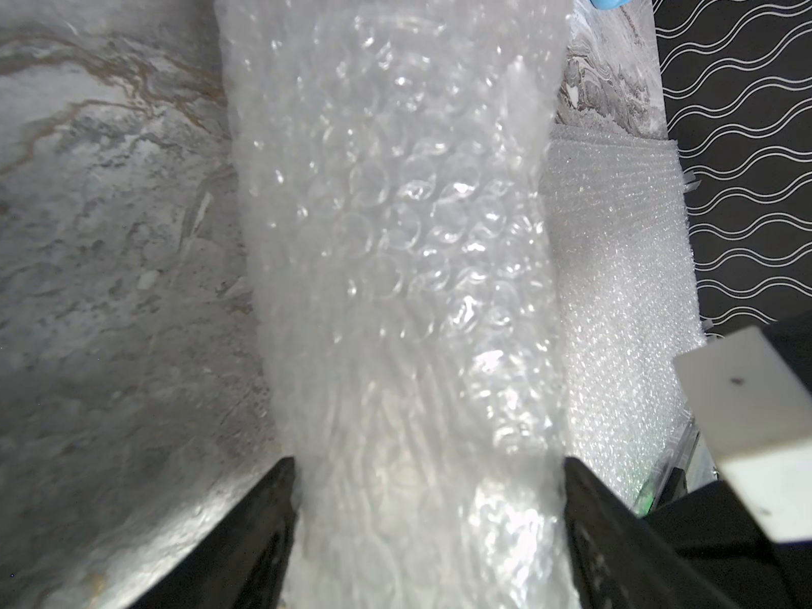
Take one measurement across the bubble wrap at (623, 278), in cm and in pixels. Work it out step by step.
Real size ~ 32.2 cm
Edges: (606, 132), (647, 477)
Apparent size = sqrt((647 - 606)**2 + (477 - 132)**2) = 347 px
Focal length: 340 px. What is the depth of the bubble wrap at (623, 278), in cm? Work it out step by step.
Depth = focal length * real size / apparent size = 340 * 32.2 / 347 = 31.6 cm
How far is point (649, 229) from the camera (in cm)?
37.4
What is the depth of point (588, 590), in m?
0.081
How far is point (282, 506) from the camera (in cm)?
8.4
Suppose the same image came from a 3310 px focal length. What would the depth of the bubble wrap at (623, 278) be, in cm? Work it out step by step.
Depth = focal length * real size / apparent size = 3310 * 32.2 / 347 = 307.2 cm
